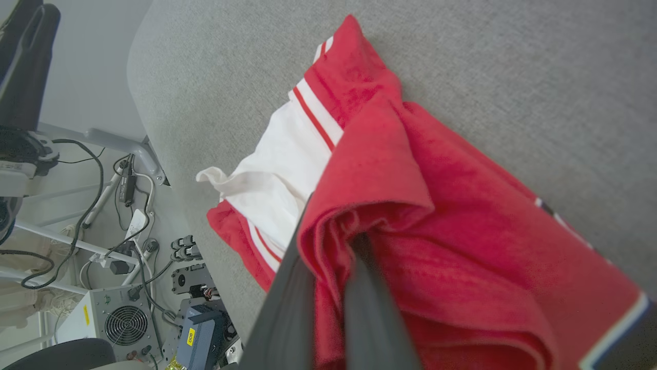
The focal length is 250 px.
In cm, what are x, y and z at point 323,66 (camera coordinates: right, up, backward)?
(-0.2, 7.2, -15.5)

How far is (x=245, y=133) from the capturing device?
0.221 meters

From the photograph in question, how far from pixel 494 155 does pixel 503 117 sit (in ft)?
0.068

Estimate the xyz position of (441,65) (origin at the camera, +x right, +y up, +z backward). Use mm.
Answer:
(68, 68, -145)

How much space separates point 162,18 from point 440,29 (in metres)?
0.405

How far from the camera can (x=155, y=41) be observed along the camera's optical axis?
13.96 inches

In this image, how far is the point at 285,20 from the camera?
8.55 inches

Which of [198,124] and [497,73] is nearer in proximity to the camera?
[497,73]

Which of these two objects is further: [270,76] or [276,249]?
[270,76]

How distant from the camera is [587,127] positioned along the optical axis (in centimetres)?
10.9

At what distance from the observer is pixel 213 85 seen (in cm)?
25.6

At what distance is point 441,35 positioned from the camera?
0.149m

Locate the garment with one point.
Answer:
(436, 153)

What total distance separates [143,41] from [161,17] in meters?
0.053

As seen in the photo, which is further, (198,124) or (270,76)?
(198,124)

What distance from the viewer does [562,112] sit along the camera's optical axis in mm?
114

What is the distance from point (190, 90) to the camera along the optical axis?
0.279m

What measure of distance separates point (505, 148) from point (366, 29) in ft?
0.400
